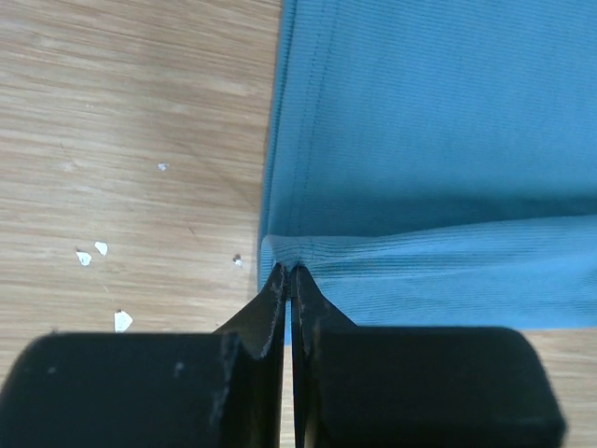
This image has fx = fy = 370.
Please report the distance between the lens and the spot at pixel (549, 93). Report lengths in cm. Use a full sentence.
The spot at pixel (549, 93) appears at a camera distance of 17.8 cm.
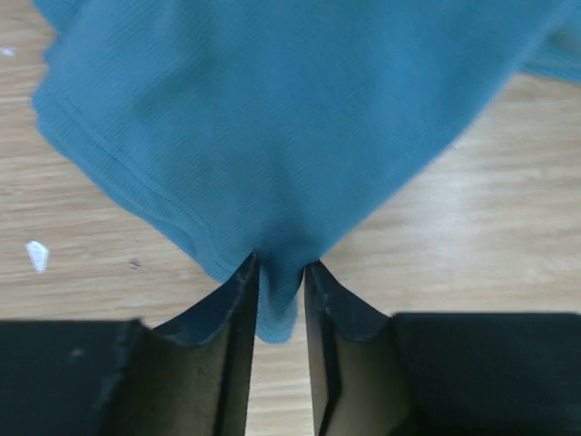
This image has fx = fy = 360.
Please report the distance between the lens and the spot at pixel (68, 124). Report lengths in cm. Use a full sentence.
The spot at pixel (68, 124) appears at a camera distance of 14.6 cm.
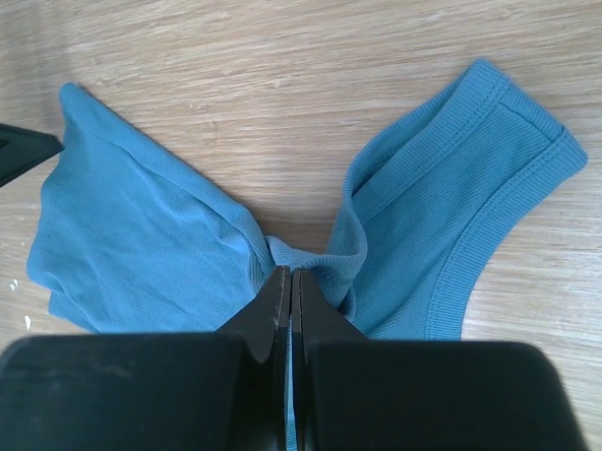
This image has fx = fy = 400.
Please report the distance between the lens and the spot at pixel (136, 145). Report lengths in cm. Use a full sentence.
The spot at pixel (136, 145) appears at a camera distance of 29.9 cm.
